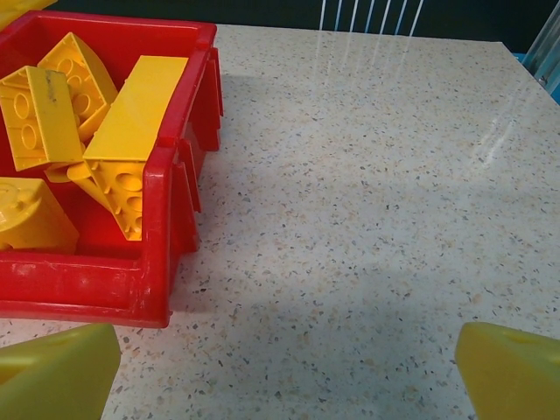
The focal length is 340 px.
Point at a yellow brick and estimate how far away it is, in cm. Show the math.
Position in the image: (36, 104)
Edge pixels: (27, 66), (49, 162)
Apparent span = sqrt((49 - 27)^2 + (162 - 66)^2) = 98 px
Real span: about 4.8 cm
Depth = focal length * real span / apparent span = 340 * 4.8 / 98 = 16.7 cm
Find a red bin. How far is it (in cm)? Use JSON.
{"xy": [117, 280], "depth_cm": 13.9}
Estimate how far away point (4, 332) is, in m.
0.16
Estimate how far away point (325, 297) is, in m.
0.18
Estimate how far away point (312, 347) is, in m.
0.17
